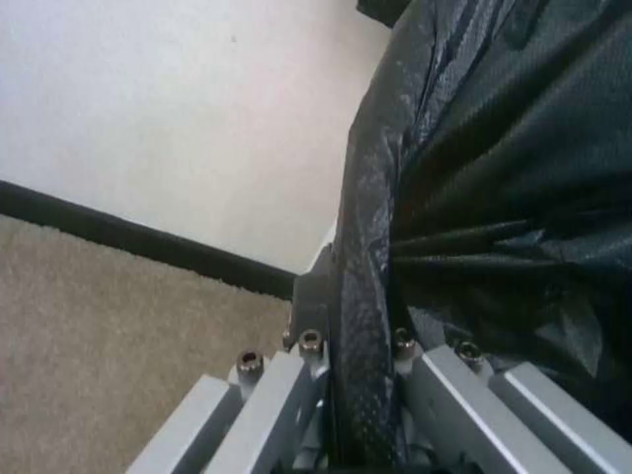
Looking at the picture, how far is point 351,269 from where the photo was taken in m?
0.10

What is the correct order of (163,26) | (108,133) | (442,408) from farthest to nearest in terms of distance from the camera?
(108,133), (163,26), (442,408)

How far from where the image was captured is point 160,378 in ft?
1.52

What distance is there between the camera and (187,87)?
1.264 ft

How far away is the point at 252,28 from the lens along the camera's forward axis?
1.122 feet

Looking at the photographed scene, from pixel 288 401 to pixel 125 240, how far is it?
55.1 cm

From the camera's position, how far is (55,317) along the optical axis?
458 mm

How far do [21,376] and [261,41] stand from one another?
439 millimetres

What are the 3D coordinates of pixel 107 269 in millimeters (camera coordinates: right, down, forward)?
(-339, 36, 519)

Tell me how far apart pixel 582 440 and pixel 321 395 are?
0.06 metres

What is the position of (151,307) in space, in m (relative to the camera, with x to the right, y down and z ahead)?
(-0.263, 0.081, 0.513)

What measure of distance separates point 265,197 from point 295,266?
127 mm

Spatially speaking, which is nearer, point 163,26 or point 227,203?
point 163,26

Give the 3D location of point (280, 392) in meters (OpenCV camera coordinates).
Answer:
(-0.009, 0.029, 0.081)

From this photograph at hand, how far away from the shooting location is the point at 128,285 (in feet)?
1.70

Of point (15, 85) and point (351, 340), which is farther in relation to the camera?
point (15, 85)

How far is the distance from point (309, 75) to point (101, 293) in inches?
16.04

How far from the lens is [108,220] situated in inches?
20.30

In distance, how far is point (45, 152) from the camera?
1.479 feet

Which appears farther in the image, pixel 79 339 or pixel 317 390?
pixel 79 339

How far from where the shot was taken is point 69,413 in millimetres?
406

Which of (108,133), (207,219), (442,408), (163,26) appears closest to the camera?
(442,408)

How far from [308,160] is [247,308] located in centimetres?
24.4
